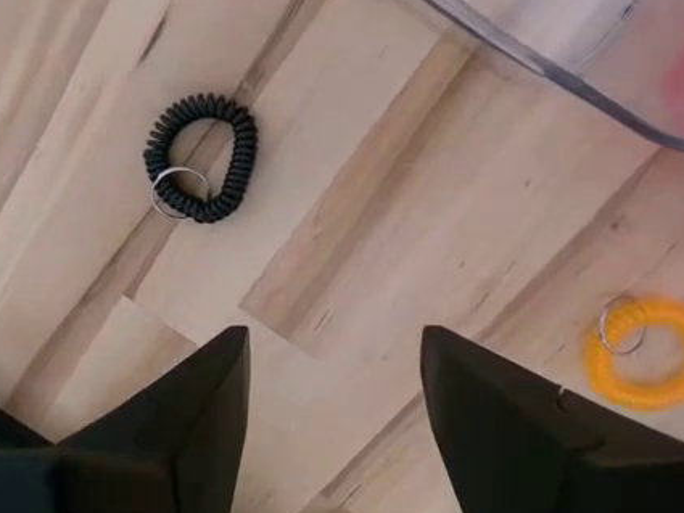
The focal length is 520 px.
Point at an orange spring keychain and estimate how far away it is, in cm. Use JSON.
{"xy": [631, 314], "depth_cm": 21.6}
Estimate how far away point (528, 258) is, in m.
0.22
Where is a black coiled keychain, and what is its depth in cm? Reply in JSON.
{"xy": [198, 106], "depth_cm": 20.9}
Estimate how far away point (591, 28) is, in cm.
18.9
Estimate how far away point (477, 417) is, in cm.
8.1
